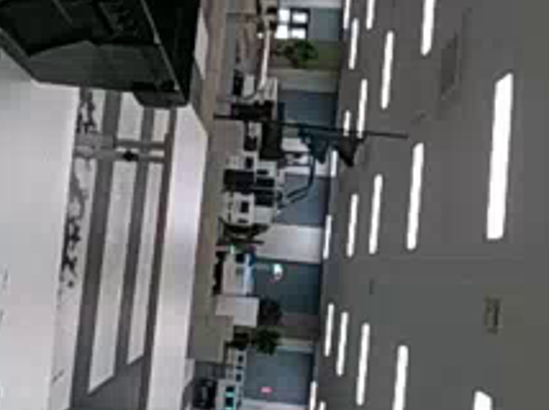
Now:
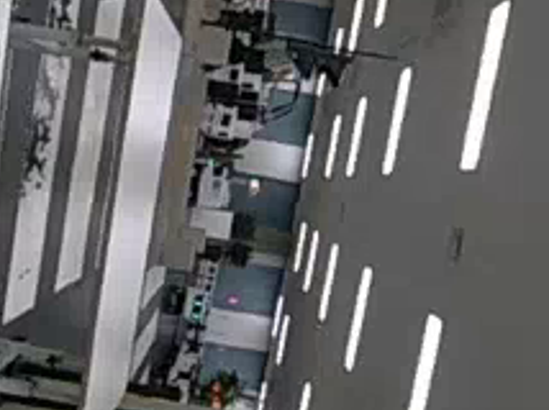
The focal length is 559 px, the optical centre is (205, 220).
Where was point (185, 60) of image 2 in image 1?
[208, 154]
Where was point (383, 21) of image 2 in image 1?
[389, 102]
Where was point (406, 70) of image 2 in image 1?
[418, 146]
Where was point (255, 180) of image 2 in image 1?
[277, 265]
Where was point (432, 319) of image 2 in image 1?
[480, 396]
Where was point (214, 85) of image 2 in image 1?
[229, 174]
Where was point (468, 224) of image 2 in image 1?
[503, 293]
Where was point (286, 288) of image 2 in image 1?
[318, 373]
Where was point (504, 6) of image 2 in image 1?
[508, 78]
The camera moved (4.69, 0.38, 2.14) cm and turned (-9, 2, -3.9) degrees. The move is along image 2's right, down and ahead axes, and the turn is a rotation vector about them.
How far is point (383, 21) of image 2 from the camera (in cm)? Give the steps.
In image 1: (389, 102)
Lens distortion: small
With the camera's turn undone = (389, 102) rotated by (9, -2, 3.9) degrees = (386, 21)
Disparity in x = 386 − 383 = 3 px, too small to triangulate
Depth ≈ 844.1 cm
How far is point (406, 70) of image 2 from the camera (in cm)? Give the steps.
In image 1: (418, 146)
Lens distortion: small
With the camera's turn undone = (418, 146) rotated by (9, -2, 3.9) degrees = (410, 70)
Disparity in x = 410 − 406 = 4 px, too small to triangulate
Depth ≈ 672.3 cm
